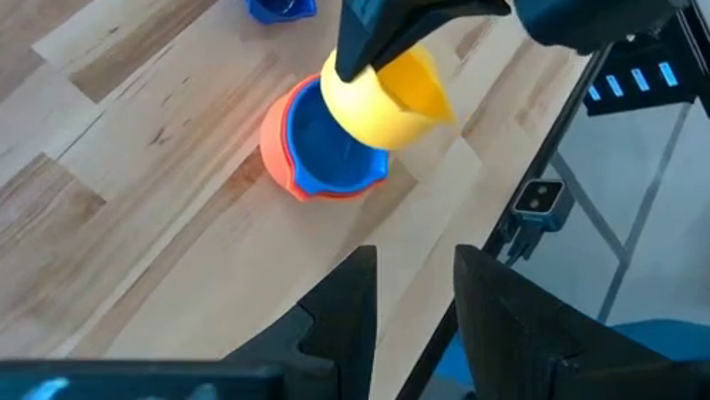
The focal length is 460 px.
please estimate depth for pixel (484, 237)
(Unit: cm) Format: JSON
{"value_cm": 45.4}
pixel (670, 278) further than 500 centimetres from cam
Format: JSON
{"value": false}
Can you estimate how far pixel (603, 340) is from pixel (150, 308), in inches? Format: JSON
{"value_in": 11.5}
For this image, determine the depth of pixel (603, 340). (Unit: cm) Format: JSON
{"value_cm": 6.2}
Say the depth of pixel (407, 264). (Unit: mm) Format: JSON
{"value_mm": 405}
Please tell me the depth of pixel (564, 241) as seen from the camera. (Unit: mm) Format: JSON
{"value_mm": 1879}
